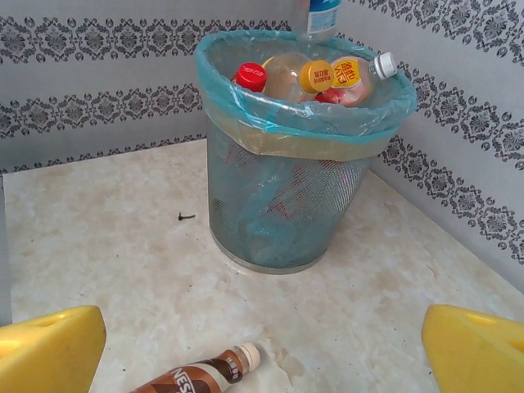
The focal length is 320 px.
Query: How far forward along the gripper's pointing direction does the bin at pixel x=288, y=163 sit relative to the gripper's fingertips? (in inches) No need to be exact.
Result: 10 in
Query: I'm trying to aim at the yellow cap at pixel x=317, y=75 — tell me the sideways and up/down shift. (in inches) No need to be exact.
Result: right: 2 in, then up: 2 in
Query: From what the wrist cam shows, up or down to be dead-on the red cap at pixel x=251, y=77?
Result: up
Query: Can you confirm the jaws are lined up with the bin at pixel x=288, y=163 to within 1.3 in? Yes or no?
Result: no
Query: TCP to the bottle at pixel x=357, y=75, side/vertical/depth components? (in inches) No need to be exact.
Result: right: 5 in, then up: 1 in, then forward: 15 in
Query: How far should I advance the hand so its fingertips are level with the yellow cap at pixel x=317, y=75? (in inches) No need to be exact.
Result: 10 in
